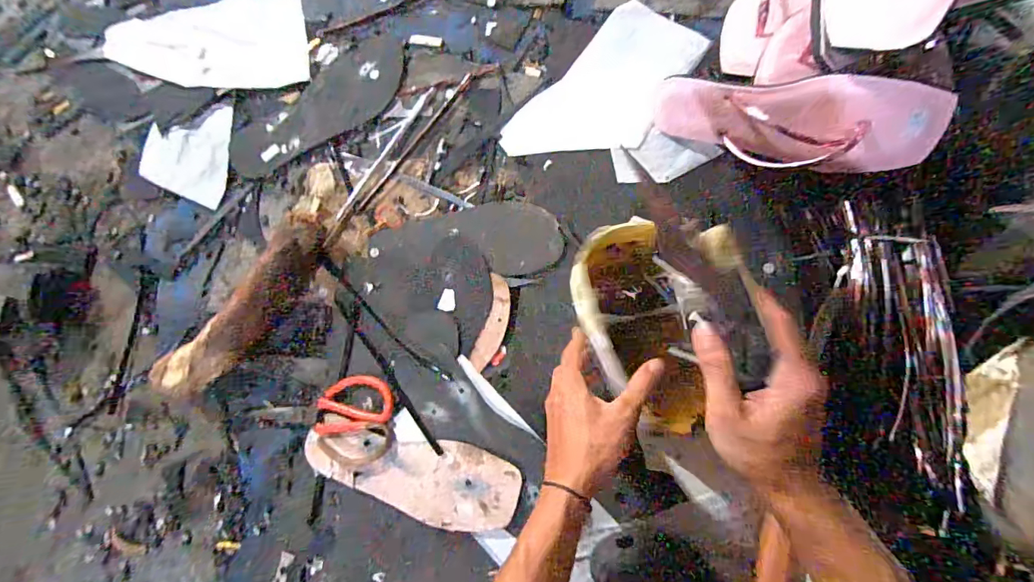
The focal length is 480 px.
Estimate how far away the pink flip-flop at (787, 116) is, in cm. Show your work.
Edges: (653, 122), (949, 122)
Actual size ≈ 29.4 cm
Size in the image = 949 − 653 = 296 px
Distance from the camera = focal length × actual size / size in the image = 480 × 29.4 / 296 = 47.7 cm
